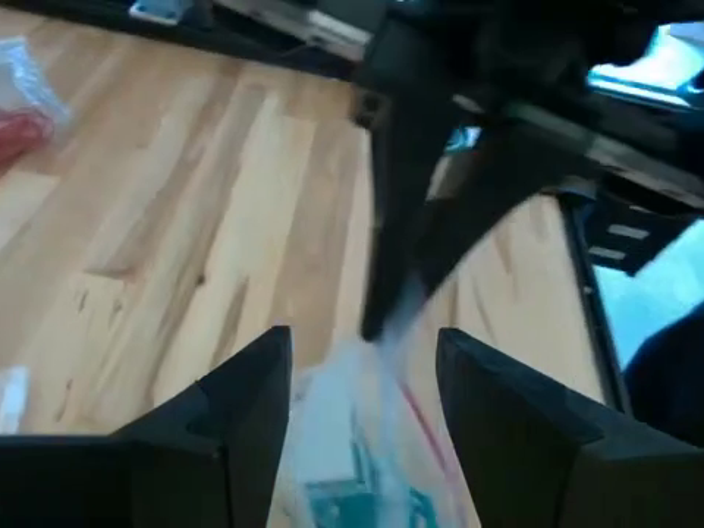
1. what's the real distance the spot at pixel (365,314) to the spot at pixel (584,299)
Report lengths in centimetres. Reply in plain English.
Approximately 27.9 cm.
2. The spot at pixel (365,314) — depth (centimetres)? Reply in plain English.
Looks like 14.8 cm.
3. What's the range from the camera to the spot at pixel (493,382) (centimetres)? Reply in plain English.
Around 7.8 cm.
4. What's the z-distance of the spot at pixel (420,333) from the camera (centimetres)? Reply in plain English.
Somewhere near 32.2 cm.
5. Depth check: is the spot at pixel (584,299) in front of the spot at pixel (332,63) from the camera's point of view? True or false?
True.
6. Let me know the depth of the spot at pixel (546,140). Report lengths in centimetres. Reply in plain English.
That's 12.6 cm.
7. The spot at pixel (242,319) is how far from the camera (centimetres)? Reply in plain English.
Depth: 30.5 cm.
